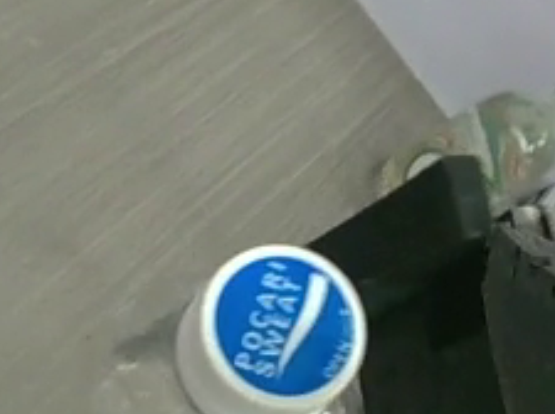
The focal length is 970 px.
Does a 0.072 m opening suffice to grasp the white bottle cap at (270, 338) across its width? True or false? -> true
